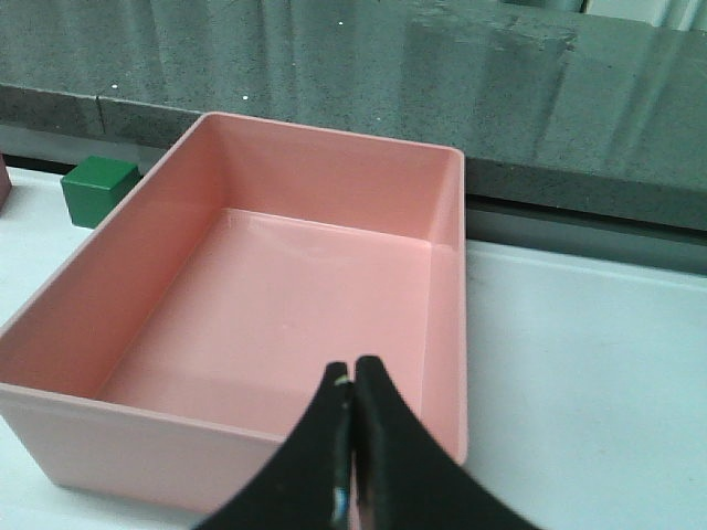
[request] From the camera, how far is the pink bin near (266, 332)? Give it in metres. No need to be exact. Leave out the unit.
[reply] 0.42
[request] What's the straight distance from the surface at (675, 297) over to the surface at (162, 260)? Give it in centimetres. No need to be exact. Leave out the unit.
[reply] 46
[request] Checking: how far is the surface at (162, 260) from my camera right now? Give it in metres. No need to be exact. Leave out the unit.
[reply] 0.44
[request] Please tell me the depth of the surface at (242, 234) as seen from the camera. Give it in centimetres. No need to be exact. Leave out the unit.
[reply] 52
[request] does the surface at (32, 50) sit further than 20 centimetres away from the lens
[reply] Yep
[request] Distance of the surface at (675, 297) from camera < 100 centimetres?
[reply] Yep
